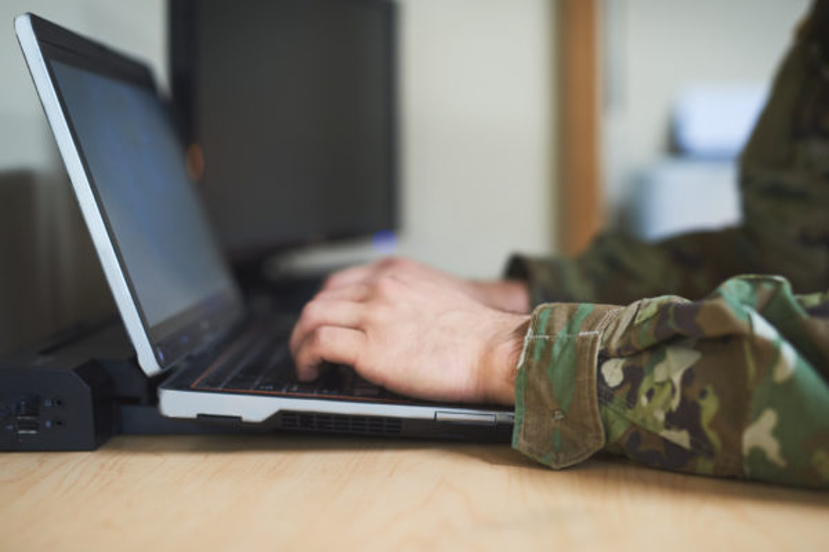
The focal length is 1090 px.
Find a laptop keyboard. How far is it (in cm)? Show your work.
Location: (277, 369)
Opposite edges: (216, 360), (395, 396)
Span in the image = sqrt((395 - 216)^2 + (396 - 360)^2) = 183 px
True span: about 12.5 cm
Distance from the camera = focal length * true span / span in the image = 1090 * 12.5 / 183 = 74.5 cm
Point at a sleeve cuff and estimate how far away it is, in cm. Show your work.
Location: (560, 384)
Opposite edges: (551, 467), (569, 304)
Span in the image = sqrt((569 - 551)^2 + (467 - 304)^2) = 164 px
True span: about 9.9 cm
Distance from the camera = focal length * true span / span in the image = 1090 * 9.9 / 164 = 65.8 cm
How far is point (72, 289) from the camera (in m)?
0.96
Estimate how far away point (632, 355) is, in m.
0.66
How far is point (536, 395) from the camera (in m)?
0.66
